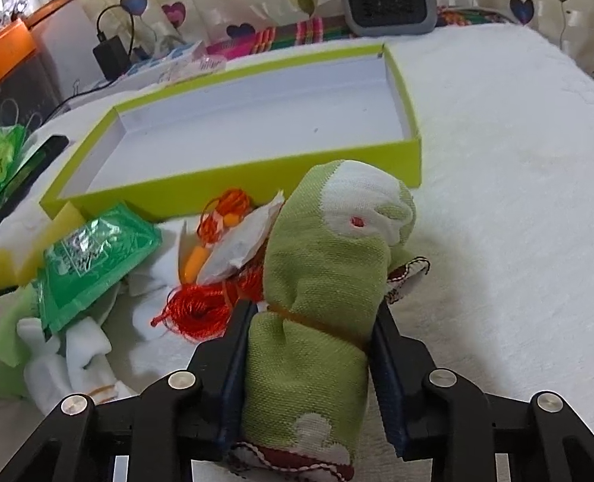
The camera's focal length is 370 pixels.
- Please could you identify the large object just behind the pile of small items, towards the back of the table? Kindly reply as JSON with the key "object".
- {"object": "shallow open box or tray with a white inside and yellow-green sides"}
- what is distance of the spot at pixel column 170, row 76 to the camera
- 40.1 cm
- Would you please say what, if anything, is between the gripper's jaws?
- A rolled-up green and white cloth with a band around its middle is between the gripper's jaws.
- When you look at this picture and think about how far things are from the camera, which would you say is nearer, the spot at pixel column 367, row 118 or the spot at pixel column 503, row 210?
- the spot at pixel column 503, row 210
- Is the spot at pixel column 270, row 71 farther from the camera than the spot at pixel column 40, row 297?
- yes
- The white towel-covered table located at column 577, row 235 is how far from the camera?
- 15.1 cm
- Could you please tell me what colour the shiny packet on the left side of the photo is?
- The shiny packet is green.
